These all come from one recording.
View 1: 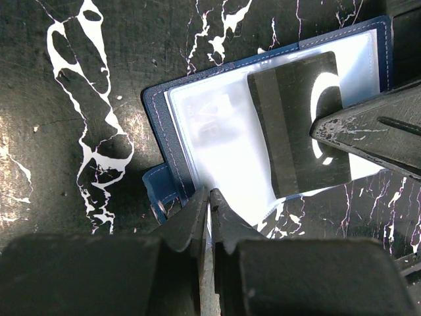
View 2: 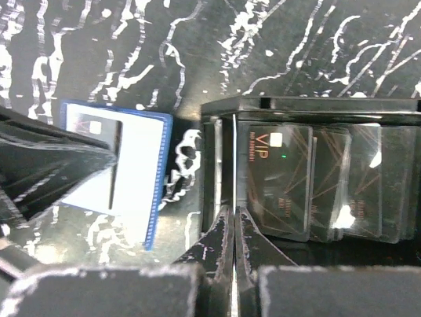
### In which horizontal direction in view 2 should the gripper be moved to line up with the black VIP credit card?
Right

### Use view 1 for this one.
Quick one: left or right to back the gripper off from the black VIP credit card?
Left

